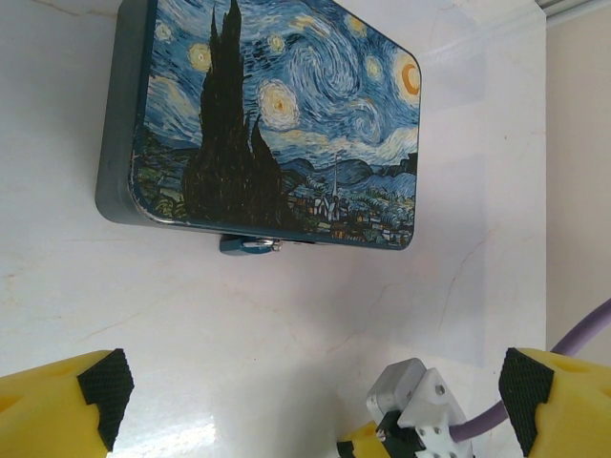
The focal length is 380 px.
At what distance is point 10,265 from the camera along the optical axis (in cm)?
16.9

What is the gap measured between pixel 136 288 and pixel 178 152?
0.096m

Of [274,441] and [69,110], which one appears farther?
[274,441]

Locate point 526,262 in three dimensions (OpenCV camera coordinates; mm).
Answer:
(327, 51, 553)

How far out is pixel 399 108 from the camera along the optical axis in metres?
0.233

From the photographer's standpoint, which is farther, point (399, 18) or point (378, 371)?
point (399, 18)

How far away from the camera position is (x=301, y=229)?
0.182 metres

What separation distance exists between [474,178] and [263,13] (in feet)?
1.187

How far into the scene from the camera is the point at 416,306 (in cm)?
37.1

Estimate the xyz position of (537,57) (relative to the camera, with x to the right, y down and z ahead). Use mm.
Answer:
(375, -276, 600)

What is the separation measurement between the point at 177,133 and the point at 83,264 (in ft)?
0.307

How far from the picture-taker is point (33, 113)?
175mm

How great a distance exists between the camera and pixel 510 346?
529mm

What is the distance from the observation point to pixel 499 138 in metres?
0.501

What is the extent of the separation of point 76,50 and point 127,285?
0.403 feet

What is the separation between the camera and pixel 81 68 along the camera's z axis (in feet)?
0.618
